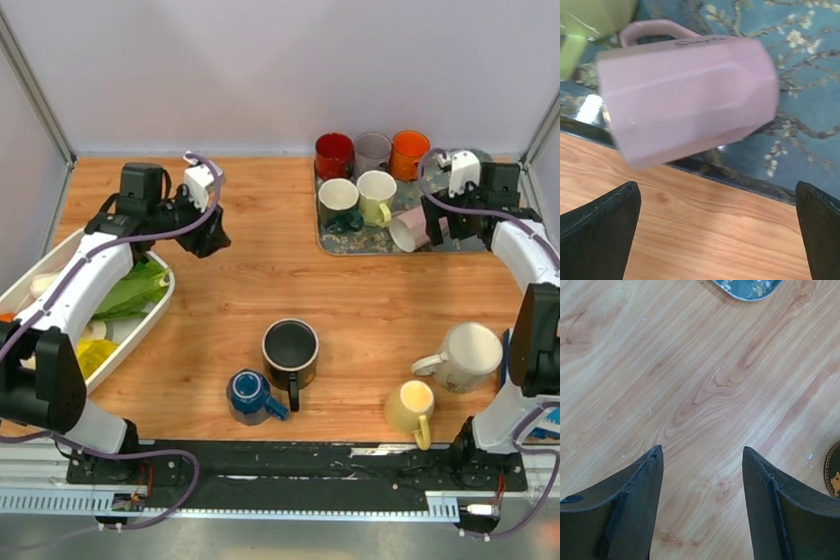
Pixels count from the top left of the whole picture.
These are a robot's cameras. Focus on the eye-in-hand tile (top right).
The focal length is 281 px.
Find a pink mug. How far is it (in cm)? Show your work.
Location: (686, 98)
Edge pixels: (603, 106), (769, 57)
Span in pixels = √((769 − 603)² + (106 − 57)²) = 173 px
Real span ≈ 11.1 cm
Depth = focal length × real span ÷ span in pixels = 281 × 11.1 ÷ 173 = 18.0 cm
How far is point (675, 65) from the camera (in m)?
0.168
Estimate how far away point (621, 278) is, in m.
0.123
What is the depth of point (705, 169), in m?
0.244
